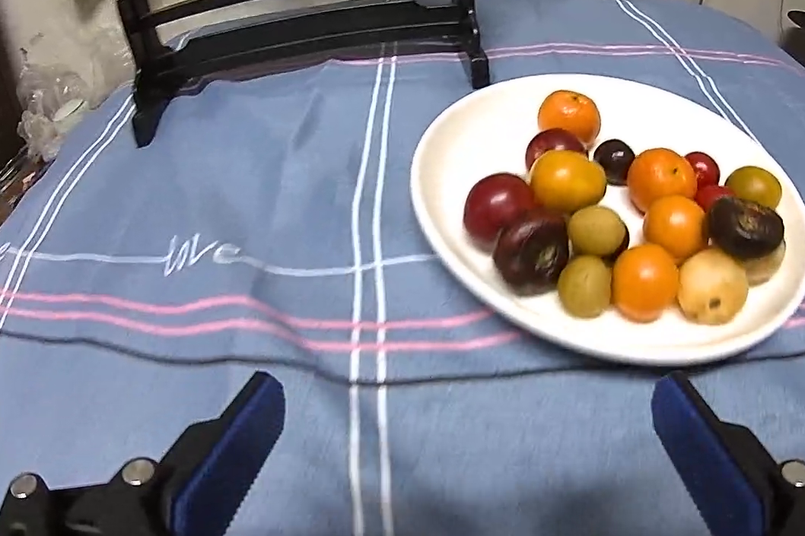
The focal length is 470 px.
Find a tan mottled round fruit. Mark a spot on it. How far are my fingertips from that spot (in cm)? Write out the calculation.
Where the fingertips would meet: pixel (464, 364), depth ≈ 13.1 cm
Tan mottled round fruit: pixel (582, 283), depth ≈ 21.2 cm
Forward = object depth - fingertip depth = 21.2 - 13.1 = 8.1 cm
Right of the fingertips ≈ 5.4 cm
Down from the fingertips ≈ -1.6 cm
Total distance = √(forward² + right² + down²) = √(8.1² + 5.4² + (-1.6)²) = 9.9 cm
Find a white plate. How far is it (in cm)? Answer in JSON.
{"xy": [481, 136], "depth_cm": 31.7}
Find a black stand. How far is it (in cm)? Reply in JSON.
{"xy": [447, 26], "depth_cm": 43.0}
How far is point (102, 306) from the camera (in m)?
0.230
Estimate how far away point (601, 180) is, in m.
0.242
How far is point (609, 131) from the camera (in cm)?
33.8
